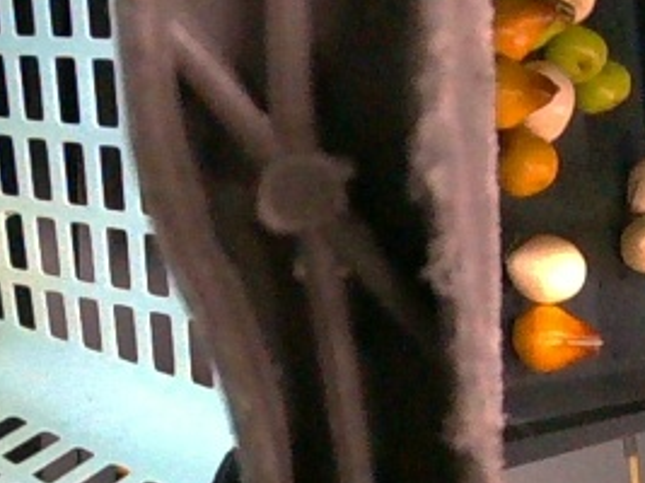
Query: How far are the surface at (x=100, y=467) and the surface at (x=150, y=457) from each other? [millimeters]
Result: 16 mm.
Query: How far are the surface at (x=119, y=397) and the surface at (x=8, y=266) from each other?
[1] 61 mm
[2] 30 mm
Result: 1
Query: How far are the surface at (x=114, y=339) and the surface at (x=27, y=295) from each other?
[1] 51 mm
[2] 256 mm
[3] 150 mm
[4] 88 mm
Result: 1
Query: So how far away from us is the surface at (x=27, y=295) in this picture?
[1] 340 mm
[2] 488 mm
[3] 237 mm
[4] 165 mm
Result: 1
Query: For this image, determine the depth of the surface at (x=78, y=402).
[1] 525 mm
[2] 189 mm
[3] 315 mm
Result: 3
Query: From where this photo was taken, how far away is the surface at (x=8, y=266)?
[1] 324 mm
[2] 198 mm
[3] 121 mm
Result: 1
Query: What's the distance to the surface at (x=114, y=339) from the camera position?
[1] 599 mm
[2] 309 mm
[3] 2256 mm
[4] 1162 mm
Result: 2
